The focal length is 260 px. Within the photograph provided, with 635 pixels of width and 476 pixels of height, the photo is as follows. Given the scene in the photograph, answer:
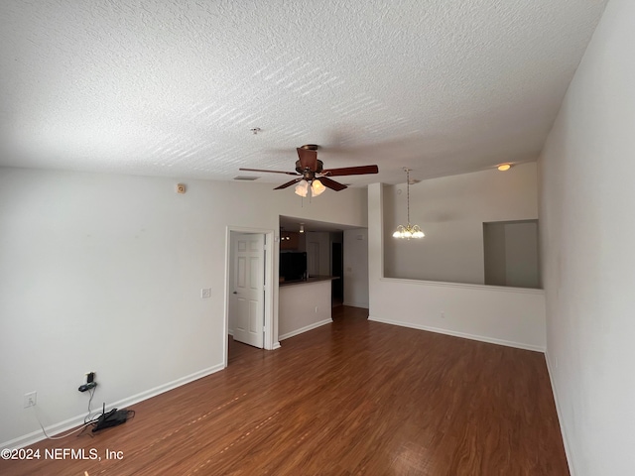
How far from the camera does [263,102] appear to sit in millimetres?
1745

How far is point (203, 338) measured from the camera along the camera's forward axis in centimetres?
361

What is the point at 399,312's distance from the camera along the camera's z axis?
577cm

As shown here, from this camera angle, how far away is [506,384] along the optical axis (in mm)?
3238

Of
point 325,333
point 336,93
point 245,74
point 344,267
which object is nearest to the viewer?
point 245,74

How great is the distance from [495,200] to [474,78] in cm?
438

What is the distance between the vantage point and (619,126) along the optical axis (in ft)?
3.47

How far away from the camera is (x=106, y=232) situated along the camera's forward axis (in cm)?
285

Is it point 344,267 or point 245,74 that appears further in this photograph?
point 344,267

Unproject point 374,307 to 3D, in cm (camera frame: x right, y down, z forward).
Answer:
(134, 164, 614)

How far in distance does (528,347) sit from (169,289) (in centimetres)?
554

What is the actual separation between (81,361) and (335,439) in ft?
8.71

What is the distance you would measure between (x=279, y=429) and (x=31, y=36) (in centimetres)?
308

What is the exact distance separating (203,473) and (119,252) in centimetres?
231

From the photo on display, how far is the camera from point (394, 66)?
147cm

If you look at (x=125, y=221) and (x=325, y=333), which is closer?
(x=125, y=221)

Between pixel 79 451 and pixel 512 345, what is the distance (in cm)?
578

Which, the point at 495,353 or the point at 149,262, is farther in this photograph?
the point at 495,353

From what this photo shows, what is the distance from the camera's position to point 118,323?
291cm

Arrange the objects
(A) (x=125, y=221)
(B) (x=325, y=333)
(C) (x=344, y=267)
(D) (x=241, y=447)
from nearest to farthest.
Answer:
(D) (x=241, y=447) → (A) (x=125, y=221) → (B) (x=325, y=333) → (C) (x=344, y=267)

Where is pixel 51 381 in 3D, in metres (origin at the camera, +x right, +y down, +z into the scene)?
(-2.56, 1.38, 2.51)

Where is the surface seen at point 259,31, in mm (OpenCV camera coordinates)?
(-254, -907, 1148)

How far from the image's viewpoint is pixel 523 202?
491 centimetres
